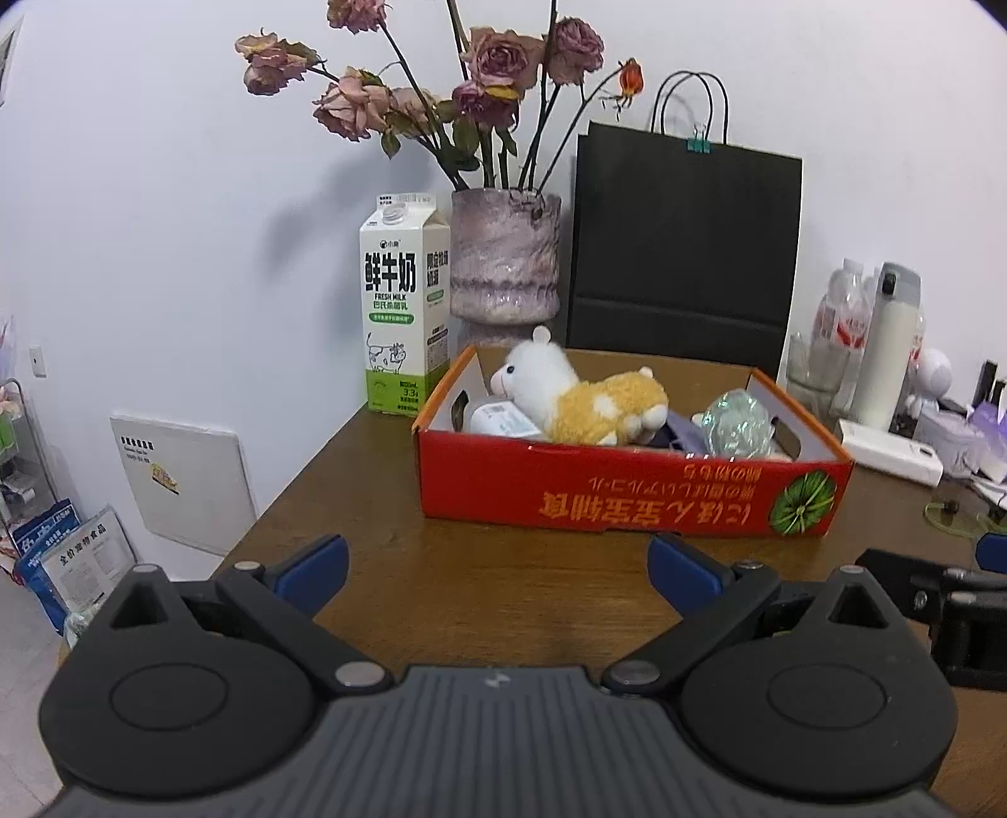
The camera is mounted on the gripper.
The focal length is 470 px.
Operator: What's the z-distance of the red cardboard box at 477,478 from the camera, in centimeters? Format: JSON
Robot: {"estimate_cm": 31.5}
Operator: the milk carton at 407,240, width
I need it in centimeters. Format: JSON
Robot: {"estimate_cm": 9.0}
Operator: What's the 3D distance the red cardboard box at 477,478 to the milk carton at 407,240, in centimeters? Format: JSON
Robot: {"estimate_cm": 24.9}
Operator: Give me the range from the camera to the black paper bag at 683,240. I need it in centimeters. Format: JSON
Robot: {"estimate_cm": 45.9}
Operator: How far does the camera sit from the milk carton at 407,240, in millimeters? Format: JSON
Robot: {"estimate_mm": 422}
